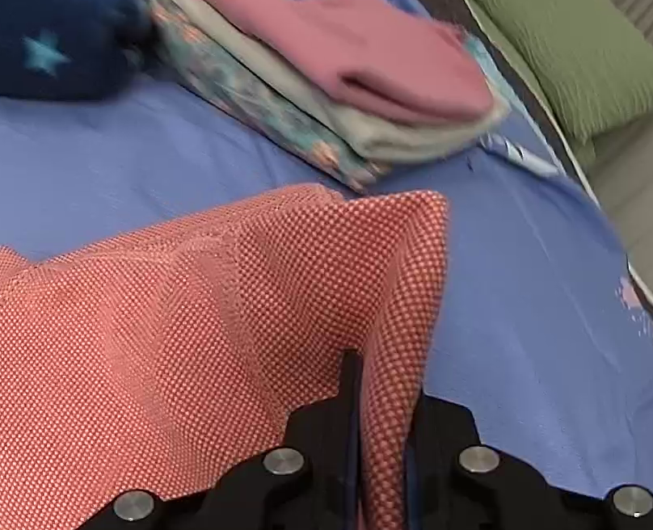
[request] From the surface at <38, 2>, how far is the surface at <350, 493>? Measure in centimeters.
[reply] I get 29.2 cm.
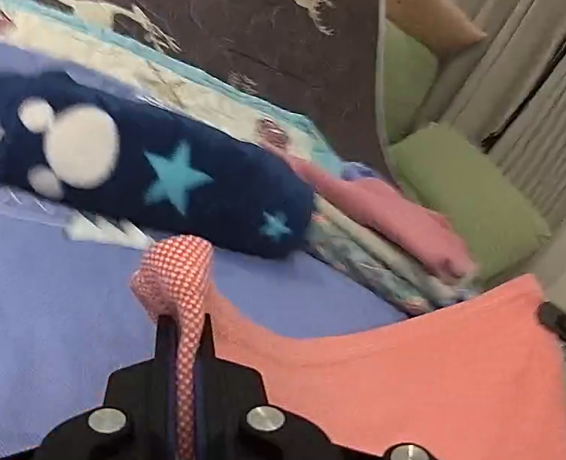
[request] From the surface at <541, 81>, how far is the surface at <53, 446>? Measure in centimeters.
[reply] I get 169.8 cm.
